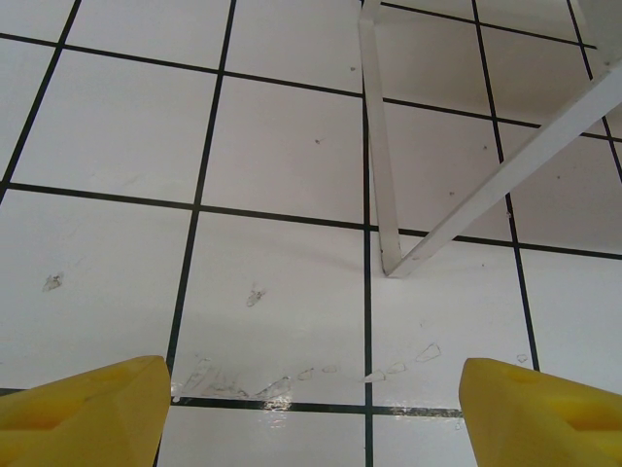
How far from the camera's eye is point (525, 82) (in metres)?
0.305

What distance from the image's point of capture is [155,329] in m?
0.189

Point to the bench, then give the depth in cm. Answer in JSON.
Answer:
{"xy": [378, 126], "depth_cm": 25.9}

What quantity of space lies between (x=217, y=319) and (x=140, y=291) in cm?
4.1

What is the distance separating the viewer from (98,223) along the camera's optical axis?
0.203 meters

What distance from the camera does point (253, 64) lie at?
26.2 cm

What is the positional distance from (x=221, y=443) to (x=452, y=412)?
0.118 meters

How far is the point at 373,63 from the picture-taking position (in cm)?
28.1

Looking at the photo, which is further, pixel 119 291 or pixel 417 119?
pixel 417 119

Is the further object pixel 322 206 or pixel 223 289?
pixel 322 206

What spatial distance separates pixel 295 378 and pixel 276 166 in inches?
4.82

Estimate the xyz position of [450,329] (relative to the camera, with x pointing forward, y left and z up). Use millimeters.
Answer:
(216, -80, -53)

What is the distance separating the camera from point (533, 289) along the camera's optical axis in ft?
0.774

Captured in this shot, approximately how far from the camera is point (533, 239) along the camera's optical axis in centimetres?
25.0

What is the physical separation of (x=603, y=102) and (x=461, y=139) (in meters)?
0.185

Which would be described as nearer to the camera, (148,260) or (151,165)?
(148,260)

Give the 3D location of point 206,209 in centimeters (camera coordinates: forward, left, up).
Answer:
(21.7, 5.8, 1.5)

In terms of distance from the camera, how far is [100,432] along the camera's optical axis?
0.216ft
